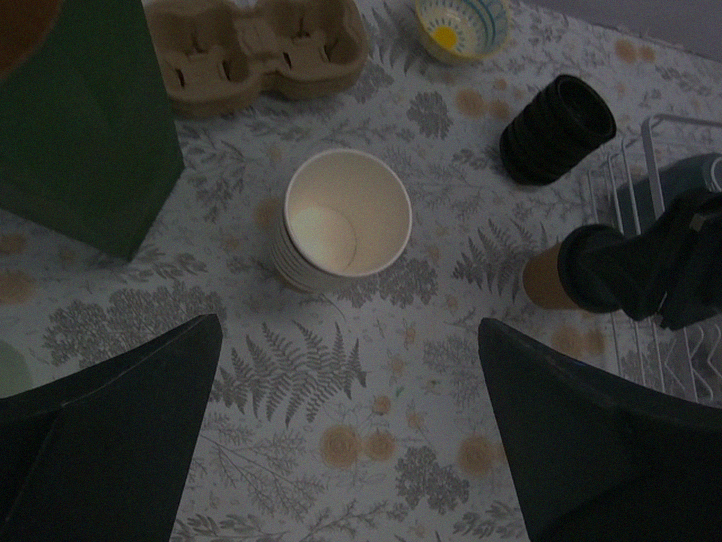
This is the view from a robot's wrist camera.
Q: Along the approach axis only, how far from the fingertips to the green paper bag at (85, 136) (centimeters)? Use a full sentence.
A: The forward offset of the green paper bag at (85, 136) from the gripper's fingertips along the gripper's pointing direction is 12.1 cm.
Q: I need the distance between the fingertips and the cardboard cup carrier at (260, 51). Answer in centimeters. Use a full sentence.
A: From the end effector fingertips to the cardboard cup carrier at (260, 51) it is 35.8 cm.
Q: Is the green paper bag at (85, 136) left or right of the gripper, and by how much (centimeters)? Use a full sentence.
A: The arm's lateral step to align the jaws with the green paper bag at (85, 136) is 14.0 cm to the left.
